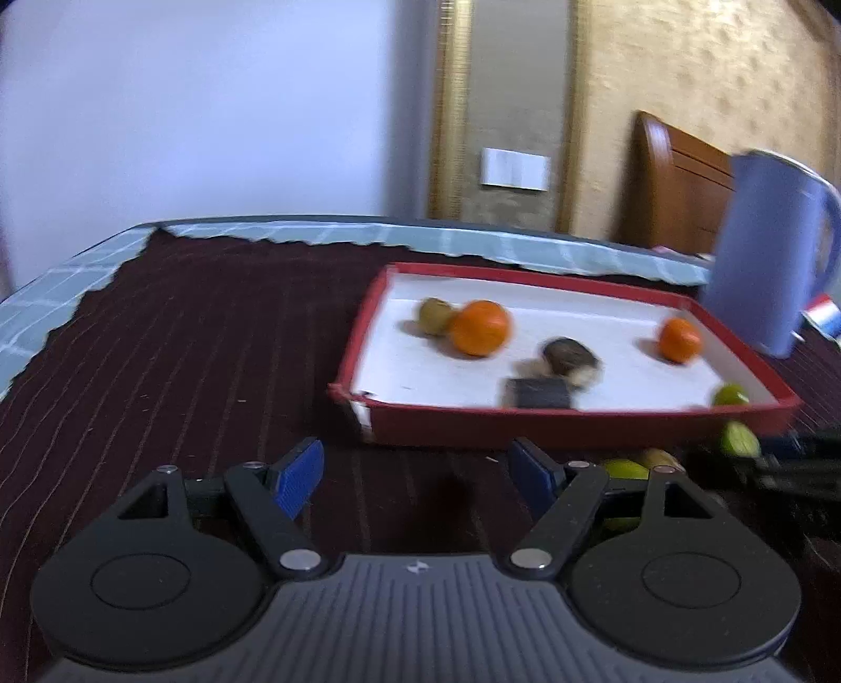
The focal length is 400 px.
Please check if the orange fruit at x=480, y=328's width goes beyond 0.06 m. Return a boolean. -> False
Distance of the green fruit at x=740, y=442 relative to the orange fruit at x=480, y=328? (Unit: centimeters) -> About 18.8 cm.
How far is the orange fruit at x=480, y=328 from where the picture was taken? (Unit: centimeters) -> Close to 26.6 cm.
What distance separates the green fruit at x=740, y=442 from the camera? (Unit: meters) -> Approximately 0.167 m.
